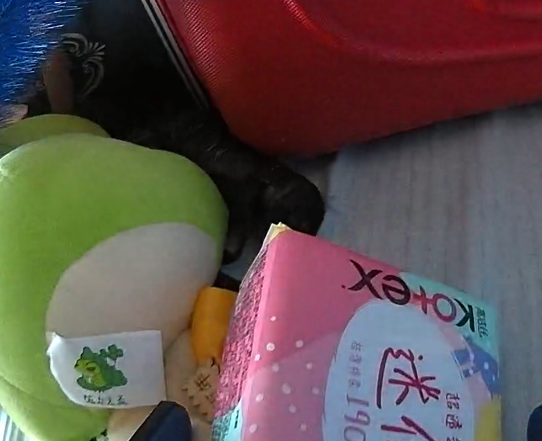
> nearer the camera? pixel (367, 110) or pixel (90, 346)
Pixel (90, 346) is closer to the camera.
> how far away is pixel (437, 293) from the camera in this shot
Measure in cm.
About 10.2 centimetres from the camera.
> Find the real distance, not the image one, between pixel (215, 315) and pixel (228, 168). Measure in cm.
It's about 7.3 centimetres.
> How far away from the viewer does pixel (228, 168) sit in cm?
It's about 18.2 centimetres away.
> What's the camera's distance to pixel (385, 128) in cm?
Pixel (385, 128) sits about 17.4 centimetres away.
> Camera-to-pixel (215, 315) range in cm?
Somewhere near 13.3 centimetres.
